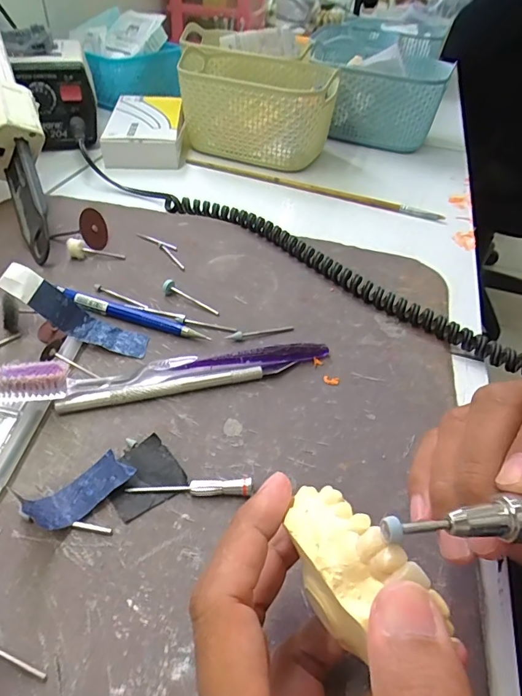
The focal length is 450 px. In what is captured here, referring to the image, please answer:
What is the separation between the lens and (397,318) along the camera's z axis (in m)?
0.322

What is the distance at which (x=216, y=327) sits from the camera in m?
0.304

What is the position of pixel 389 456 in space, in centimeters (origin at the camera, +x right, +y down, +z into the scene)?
(6.8, 5.8, 23.9)

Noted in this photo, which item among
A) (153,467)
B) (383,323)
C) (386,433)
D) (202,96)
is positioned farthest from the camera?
(202,96)

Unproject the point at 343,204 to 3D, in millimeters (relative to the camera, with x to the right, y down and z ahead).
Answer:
(84, -147, 462)

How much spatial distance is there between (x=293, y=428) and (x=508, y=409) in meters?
0.122

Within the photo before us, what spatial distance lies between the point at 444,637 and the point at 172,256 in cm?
31.5

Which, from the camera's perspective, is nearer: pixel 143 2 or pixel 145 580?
pixel 145 580

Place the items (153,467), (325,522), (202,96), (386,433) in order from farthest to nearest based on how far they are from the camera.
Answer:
(202,96) → (386,433) → (153,467) → (325,522)

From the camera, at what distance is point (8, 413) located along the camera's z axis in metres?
0.234

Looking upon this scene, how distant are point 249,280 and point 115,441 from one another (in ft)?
0.540

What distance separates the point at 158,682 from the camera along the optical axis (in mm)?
163

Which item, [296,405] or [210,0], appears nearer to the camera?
[296,405]

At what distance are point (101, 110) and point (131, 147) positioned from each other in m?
0.186

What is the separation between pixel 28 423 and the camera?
0.767 ft

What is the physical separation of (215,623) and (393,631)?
0.045 m

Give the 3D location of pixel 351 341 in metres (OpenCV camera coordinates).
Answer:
(0.061, -0.004, 0.305)

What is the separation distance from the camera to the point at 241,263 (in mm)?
361

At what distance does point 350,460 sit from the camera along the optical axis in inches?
9.32

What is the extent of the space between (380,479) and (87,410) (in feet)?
0.525

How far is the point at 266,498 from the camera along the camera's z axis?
0.142m

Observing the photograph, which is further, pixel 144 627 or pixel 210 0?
pixel 210 0

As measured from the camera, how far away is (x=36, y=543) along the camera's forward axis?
0.195 metres
